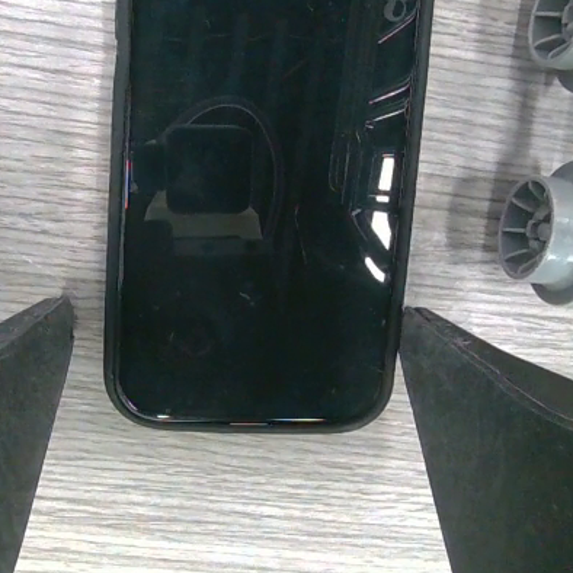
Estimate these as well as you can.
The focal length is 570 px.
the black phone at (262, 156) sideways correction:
right by 0.3 inches
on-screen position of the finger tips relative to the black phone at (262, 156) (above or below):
below
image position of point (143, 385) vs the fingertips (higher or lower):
lower
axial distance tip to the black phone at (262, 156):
1.2 inches
